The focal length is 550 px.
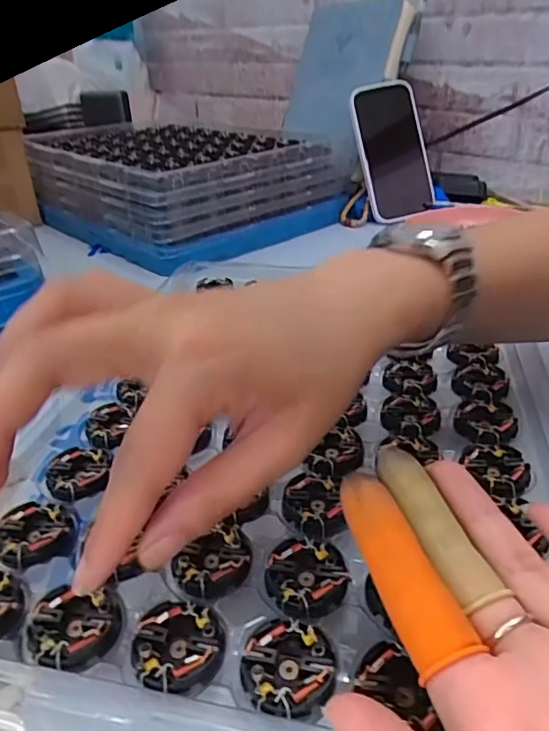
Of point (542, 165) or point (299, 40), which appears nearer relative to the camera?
point (542, 165)

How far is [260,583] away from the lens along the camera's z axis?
0.707 feet

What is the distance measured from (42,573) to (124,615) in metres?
0.050

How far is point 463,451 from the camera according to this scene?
0.904ft

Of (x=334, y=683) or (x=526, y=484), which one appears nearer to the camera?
(x=334, y=683)

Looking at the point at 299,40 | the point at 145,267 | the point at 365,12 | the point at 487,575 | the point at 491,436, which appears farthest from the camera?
the point at 299,40

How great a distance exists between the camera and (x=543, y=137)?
0.625 metres

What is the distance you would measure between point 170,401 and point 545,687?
4.94 inches

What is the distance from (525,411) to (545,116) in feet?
1.539

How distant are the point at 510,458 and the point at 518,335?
7.3 centimetres

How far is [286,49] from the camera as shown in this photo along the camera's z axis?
0.835 m

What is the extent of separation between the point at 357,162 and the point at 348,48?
0.160 metres

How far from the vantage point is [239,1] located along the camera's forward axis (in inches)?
33.27

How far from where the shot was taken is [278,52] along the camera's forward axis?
2.791ft

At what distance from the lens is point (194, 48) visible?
3.219 feet

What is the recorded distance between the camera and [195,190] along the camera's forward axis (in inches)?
20.39

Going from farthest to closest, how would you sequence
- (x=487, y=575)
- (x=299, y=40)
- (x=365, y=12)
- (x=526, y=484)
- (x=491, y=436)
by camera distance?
(x=299, y=40) > (x=365, y=12) > (x=491, y=436) > (x=526, y=484) > (x=487, y=575)

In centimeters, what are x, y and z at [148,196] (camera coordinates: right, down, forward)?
(-11.5, -15.3, 49.8)

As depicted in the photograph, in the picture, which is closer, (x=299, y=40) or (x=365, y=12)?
(x=365, y=12)

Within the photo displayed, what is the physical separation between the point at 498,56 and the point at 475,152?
106 mm

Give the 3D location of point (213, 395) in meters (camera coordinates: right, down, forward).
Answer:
(-0.019, 0.009, 0.170)

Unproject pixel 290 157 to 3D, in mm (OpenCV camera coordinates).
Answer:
(18, -222, 587)

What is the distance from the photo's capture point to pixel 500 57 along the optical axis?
63.6 cm
